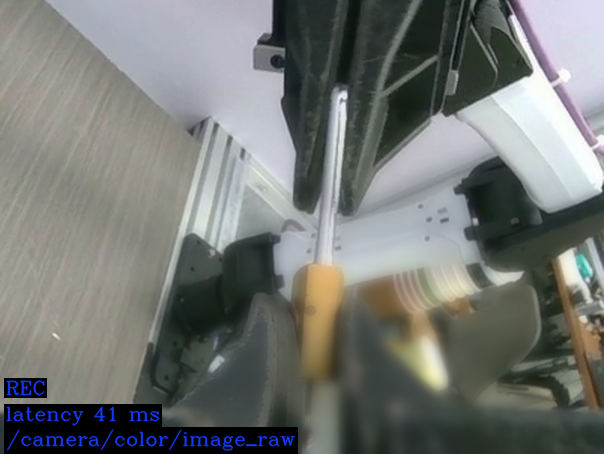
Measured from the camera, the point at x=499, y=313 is ninety-two inches away.
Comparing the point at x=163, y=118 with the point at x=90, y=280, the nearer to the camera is the point at x=90, y=280.
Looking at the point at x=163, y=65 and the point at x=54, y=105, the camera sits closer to the point at x=54, y=105.
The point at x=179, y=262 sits twenty-eight inches from the camera.
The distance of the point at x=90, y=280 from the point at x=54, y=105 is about eight inches.
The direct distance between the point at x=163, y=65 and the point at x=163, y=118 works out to three inches.
